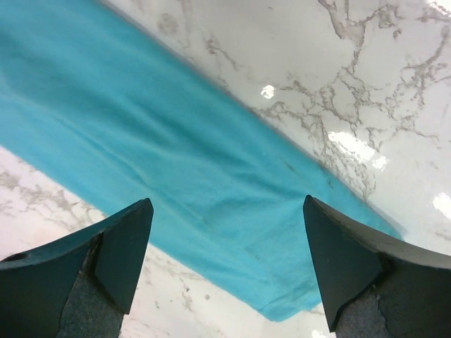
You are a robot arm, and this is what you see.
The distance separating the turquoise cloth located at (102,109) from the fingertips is 13.3 centimetres.
